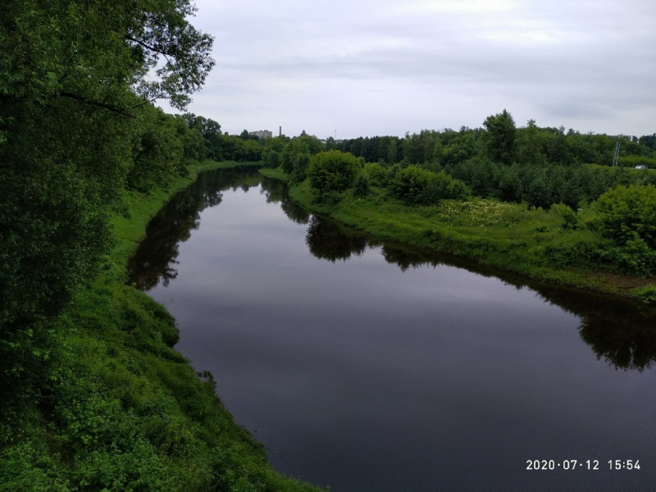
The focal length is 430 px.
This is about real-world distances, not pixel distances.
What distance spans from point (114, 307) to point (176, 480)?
936 centimetres

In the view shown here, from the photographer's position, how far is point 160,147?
16.3 meters

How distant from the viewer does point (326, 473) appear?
35.9 ft

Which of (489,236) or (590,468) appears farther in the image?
(489,236)

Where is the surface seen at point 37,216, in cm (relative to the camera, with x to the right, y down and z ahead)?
(-481, -48, 707)

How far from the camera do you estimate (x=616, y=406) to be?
561 inches

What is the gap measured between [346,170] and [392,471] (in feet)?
147

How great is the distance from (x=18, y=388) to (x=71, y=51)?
6.03 m

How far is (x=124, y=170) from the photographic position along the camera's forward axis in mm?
12898

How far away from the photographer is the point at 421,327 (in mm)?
19578

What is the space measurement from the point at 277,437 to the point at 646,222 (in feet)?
83.1

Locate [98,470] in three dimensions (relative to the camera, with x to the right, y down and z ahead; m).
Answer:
(-3.92, 3.83, 7.29)

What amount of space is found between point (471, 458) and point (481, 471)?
427mm

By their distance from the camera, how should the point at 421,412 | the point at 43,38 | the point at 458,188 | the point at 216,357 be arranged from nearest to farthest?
the point at 43,38
the point at 421,412
the point at 216,357
the point at 458,188

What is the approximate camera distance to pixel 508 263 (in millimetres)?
29453

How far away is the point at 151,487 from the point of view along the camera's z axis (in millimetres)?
7371

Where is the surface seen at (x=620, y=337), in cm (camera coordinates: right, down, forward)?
(1339, 419, 1955)

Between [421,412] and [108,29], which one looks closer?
[108,29]

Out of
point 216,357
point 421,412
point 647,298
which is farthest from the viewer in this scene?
point 647,298

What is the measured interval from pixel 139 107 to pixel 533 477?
46.3 ft

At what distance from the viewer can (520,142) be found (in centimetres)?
6141

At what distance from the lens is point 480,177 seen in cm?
4669

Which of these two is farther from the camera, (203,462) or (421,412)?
(421,412)
